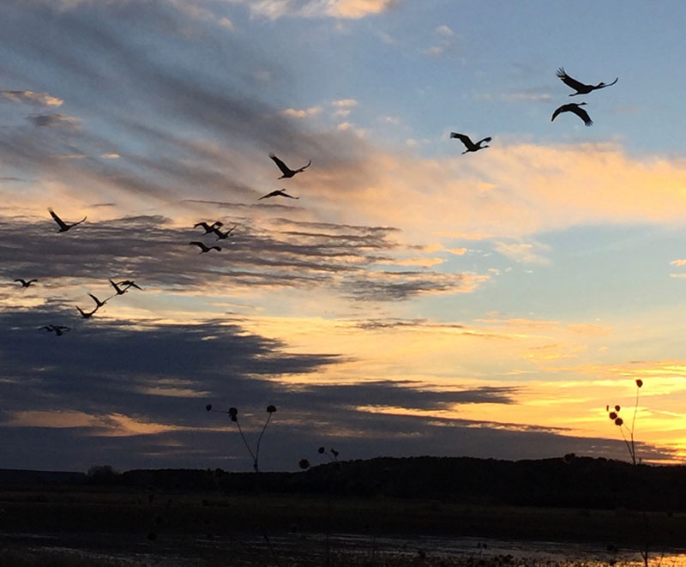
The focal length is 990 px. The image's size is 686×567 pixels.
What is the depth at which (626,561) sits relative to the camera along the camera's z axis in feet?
129

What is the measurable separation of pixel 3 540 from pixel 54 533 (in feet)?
21.2

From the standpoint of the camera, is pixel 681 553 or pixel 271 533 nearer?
pixel 681 553

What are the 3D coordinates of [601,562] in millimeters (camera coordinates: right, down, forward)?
(10309, 11112, 39312)

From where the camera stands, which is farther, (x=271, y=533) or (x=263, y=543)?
(x=271, y=533)

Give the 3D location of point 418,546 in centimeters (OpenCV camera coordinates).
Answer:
(347, 1219, 4566)

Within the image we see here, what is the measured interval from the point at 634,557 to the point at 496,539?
12179 mm

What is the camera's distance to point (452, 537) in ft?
175

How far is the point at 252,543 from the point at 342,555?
1189 centimetres

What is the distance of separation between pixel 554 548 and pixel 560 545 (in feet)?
5.72

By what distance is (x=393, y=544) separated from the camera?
46.6 metres

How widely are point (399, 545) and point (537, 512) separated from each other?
31.8 m

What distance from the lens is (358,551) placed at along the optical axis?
40.5 m

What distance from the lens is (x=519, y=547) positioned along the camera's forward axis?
4694cm

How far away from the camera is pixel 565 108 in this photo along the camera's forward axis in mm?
20094

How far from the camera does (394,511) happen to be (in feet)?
244

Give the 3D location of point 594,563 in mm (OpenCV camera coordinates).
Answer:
(9732, 10843, 38125)

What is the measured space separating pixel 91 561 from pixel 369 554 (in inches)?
493

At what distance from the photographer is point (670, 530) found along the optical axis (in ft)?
182

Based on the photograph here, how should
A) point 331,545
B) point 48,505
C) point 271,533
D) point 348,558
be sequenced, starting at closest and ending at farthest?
point 348,558 → point 331,545 → point 271,533 → point 48,505

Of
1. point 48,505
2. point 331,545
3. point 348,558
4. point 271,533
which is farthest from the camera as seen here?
point 48,505

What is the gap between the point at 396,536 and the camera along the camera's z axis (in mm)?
52375

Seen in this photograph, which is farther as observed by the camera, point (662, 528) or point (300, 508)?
point (300, 508)
